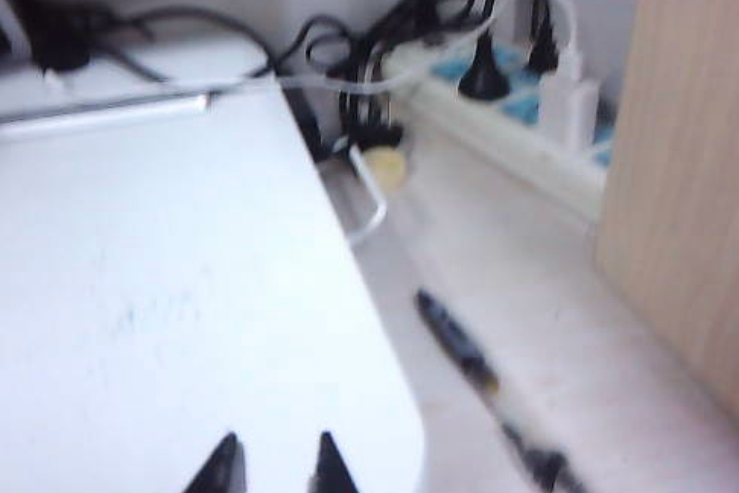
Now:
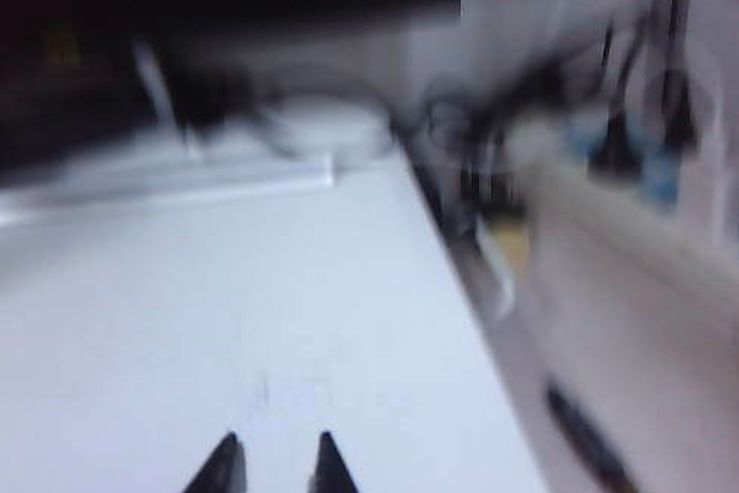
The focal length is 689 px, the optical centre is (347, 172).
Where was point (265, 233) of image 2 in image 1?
[133, 161]
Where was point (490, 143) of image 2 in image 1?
[367, 68]
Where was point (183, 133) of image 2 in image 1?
[41, 66]
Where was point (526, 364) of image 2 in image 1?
[399, 272]
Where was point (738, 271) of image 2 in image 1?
[589, 172]
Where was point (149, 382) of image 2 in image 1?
[7, 313]
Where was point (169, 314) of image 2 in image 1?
[29, 245]
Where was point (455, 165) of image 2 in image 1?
[334, 87]
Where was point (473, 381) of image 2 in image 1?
[340, 284]
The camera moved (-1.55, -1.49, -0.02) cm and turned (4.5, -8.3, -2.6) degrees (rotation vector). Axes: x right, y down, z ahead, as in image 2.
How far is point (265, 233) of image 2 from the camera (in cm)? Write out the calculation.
Match in image 1: (133, 161)
Lens distortion: small
Without the rotation = (133, 161) rotated by (-4.5, 8.3, 2.6) degrees = (238, 208)
Disparity in x = 238 - 265 = -27 px
Pixels from centre = 238 - 347 = -109 px
Depth = (focal length * move right - pixels from centre * move ahead) / disparity = (689 * (-1.55) - (-109) * (-0.02)) / (-27) = (-1067.95 - 2.18) / (-27) = -1070.13 / (-27) = 39.6 cm
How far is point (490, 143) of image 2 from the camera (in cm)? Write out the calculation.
Match in image 1: (367, 68)
Lens distortion: small
Without the rotation = (367, 68) rotated by (-4.5, 8.3, 2.6) degrees = (471, 125)
Disparity in x = 471 - 490 = -19 px
Pixels from centre = 471 - 347 = 124 px
Depth = (focal length * move right - pixels from centre * move ahead) / disparity = (689 * (-1.55) - 124 * (-0.02)) / (-19) = (-1067.95 - (-2.48)) / (-19) = -1065.47 / (-19) = 56.1 cm
